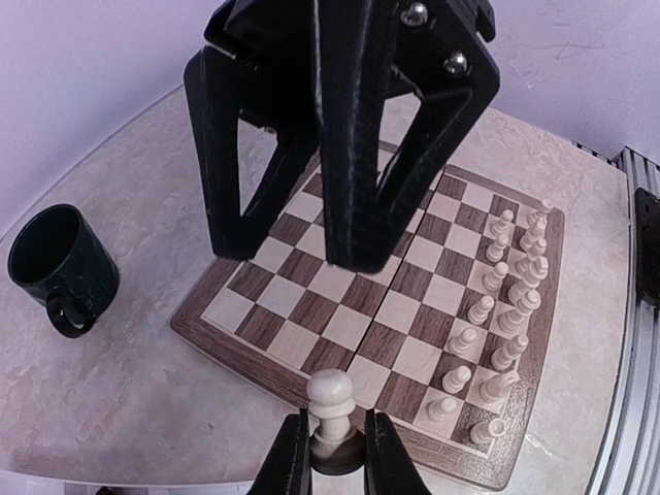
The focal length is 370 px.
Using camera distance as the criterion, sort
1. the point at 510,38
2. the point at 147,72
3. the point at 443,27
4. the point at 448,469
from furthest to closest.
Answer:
the point at 147,72 → the point at 510,38 → the point at 448,469 → the point at 443,27

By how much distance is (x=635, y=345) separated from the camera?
0.27 metres

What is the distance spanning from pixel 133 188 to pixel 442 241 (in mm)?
361

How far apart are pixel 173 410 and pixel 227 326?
85mm

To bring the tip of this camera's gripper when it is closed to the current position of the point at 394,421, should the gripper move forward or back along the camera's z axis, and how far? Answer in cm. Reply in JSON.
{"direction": "forward", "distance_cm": 13.4}

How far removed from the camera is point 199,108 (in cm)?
11.7

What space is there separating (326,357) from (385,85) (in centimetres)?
21.8

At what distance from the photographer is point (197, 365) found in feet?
0.91

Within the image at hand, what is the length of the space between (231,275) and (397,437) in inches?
9.76

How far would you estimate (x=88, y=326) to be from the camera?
274 millimetres

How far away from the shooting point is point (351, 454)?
0.07 metres

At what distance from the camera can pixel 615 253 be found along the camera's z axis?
33.7 centimetres

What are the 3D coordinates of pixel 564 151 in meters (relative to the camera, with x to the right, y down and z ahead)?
(0.339, -0.141, 0.442)

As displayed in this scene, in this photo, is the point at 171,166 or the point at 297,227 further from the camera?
the point at 171,166

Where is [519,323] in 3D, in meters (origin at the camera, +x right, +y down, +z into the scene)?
(0.146, 0.059, 0.254)

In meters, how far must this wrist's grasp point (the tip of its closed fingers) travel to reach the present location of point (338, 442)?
0.02

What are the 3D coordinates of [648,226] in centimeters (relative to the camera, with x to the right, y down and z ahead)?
(40.1, -2.7, 33.9)

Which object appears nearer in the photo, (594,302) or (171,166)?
(594,302)

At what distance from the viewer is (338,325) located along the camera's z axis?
10.72 inches

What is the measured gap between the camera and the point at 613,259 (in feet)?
1.09

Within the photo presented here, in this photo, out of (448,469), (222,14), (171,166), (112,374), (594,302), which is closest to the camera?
(222,14)

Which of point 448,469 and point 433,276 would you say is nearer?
point 448,469

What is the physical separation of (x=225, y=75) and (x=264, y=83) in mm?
18

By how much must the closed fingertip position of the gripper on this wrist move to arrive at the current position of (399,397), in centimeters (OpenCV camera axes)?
(4.7, 5.4, 14.4)

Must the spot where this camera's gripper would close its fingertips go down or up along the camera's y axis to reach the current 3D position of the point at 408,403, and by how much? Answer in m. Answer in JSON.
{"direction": "down", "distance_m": 0.058}

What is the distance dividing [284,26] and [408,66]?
45 mm

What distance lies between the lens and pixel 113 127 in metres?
0.50
